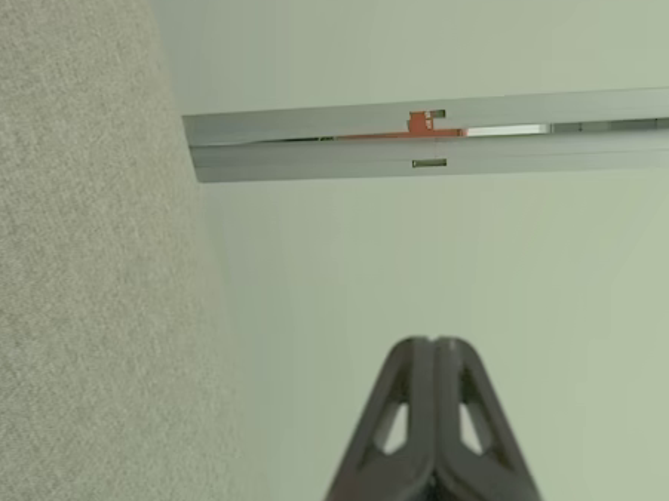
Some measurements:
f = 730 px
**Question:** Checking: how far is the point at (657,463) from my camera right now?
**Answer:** About 86.1cm from the camera.

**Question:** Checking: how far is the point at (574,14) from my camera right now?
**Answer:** About 64.5cm from the camera.

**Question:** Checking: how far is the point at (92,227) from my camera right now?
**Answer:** About 28.6cm from the camera.

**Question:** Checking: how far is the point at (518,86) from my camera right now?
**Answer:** About 68.2cm from the camera.

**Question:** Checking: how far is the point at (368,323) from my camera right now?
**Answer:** About 82.5cm from the camera.

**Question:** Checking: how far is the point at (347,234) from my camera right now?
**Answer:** About 77.8cm from the camera.

